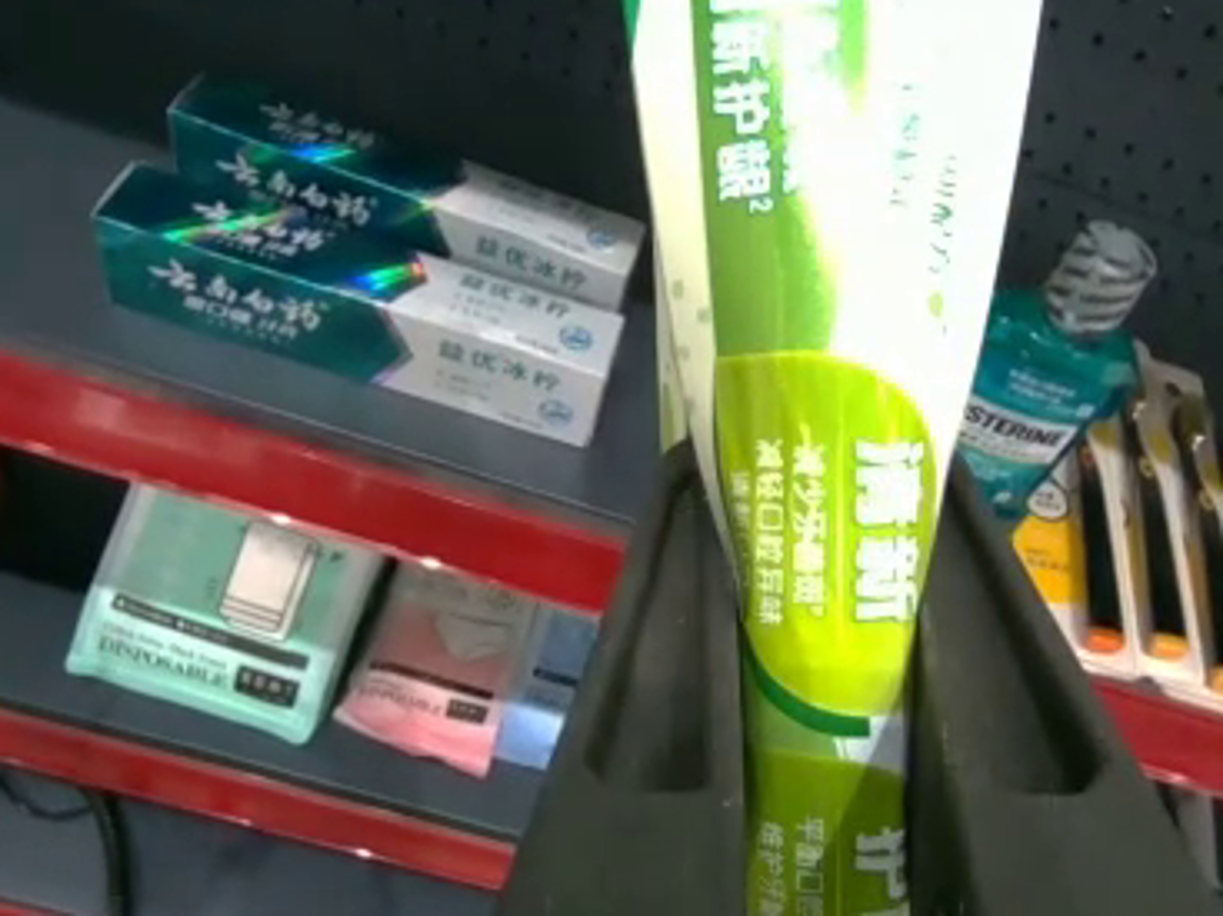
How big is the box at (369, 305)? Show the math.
Actual size ≈ 21.3 cm
Edges: (96, 221), (605, 378)
Size in the image = sqrt((605 - 96)^2 + (378 - 221)^2) = 533 px
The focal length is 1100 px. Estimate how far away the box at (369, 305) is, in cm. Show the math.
Distance = focal length * actual size / size in the image = 1100 * 21.3 / 533 = 44.0 cm
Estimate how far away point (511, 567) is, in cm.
48.1
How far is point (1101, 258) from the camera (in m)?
0.399
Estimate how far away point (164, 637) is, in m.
0.787
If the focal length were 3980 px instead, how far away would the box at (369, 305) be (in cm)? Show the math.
Distance = focal length * actual size / size in the image = 3980 * 21.3 / 533 = 159.1 cm
